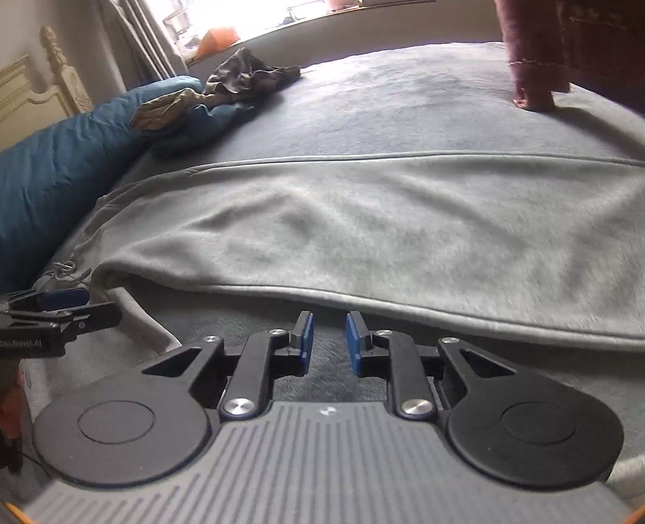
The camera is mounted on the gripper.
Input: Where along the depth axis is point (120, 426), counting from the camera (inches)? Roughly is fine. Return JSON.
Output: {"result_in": 2}
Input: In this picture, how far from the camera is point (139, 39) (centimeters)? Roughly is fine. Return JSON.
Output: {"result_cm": 100}
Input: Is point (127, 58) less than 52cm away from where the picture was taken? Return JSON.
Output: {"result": false}
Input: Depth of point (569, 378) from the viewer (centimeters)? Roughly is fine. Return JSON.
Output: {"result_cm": 14}
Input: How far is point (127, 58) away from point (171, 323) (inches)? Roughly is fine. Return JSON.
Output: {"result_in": 66}
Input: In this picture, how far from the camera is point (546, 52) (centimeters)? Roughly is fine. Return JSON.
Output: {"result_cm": 28}
